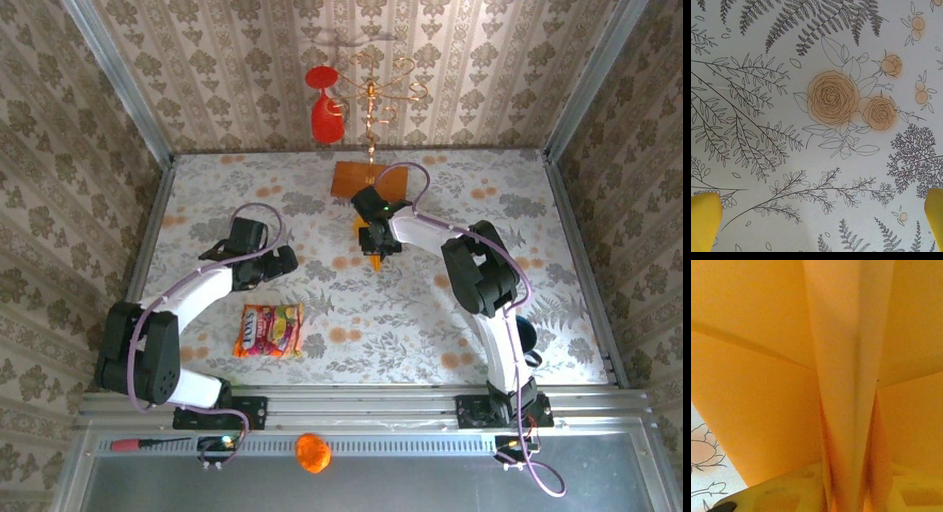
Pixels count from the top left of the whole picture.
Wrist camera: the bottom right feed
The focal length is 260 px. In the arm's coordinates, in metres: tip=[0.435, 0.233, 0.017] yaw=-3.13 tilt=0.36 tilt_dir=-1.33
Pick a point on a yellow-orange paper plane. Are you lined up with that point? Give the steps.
Yellow-orange paper plane: at (734, 374)
Where the gripper would land: (852, 472)
Gap right in the image ≈ -0.037 m
Gap up in the image ≈ 0.036 m
Image right, in the arm's axes = (cos(yaw), sin(yaw)) = (cos(-3.13), sin(-3.13)) = (-1.000, -0.012)
Image up, in the arm's axes = (-sin(yaw), cos(yaw)) = (0.012, -1.000)
Move = gap right * image right + gap up * image up = -0.037 * (-1.000, -0.012) + 0.036 * (0.012, -1.000) = (0.037, -0.036) m
New position = tip + move = (0.435, 0.233) + (0.037, -0.036) = (0.472, 0.197) m
Distance to move = sqrt(0.037^2 + (-0.036)^2) = 0.052 m
Lined up (within 0.02 m)? 0.052 >= 0.02, so no
